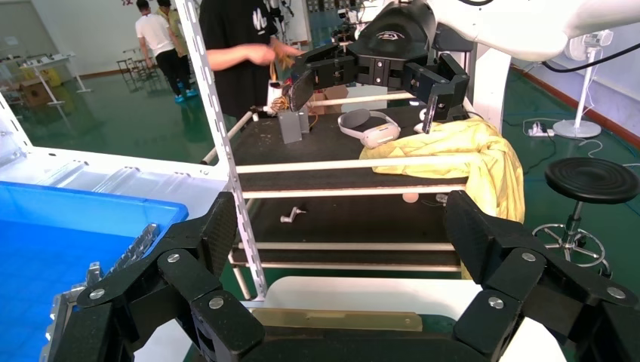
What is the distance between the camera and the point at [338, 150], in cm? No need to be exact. Approximately 147 cm
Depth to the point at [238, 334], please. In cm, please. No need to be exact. Approximately 8 cm
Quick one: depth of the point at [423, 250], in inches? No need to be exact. Approximately 59 in
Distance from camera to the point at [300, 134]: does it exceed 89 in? No
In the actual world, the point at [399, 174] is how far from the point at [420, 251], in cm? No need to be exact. Approximately 42 cm
